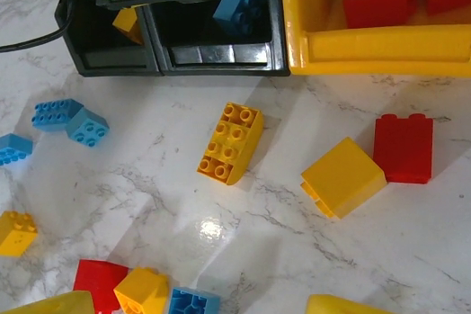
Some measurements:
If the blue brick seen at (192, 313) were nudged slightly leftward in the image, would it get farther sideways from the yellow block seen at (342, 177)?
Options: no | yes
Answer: yes
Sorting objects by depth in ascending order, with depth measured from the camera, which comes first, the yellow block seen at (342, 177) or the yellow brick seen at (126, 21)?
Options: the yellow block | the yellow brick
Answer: the yellow block
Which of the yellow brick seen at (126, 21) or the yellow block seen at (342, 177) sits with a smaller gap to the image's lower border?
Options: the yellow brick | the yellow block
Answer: the yellow block
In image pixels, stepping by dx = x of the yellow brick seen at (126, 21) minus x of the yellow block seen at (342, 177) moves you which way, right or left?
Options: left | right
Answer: left
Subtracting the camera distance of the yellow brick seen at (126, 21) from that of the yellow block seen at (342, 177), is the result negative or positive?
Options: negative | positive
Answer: negative
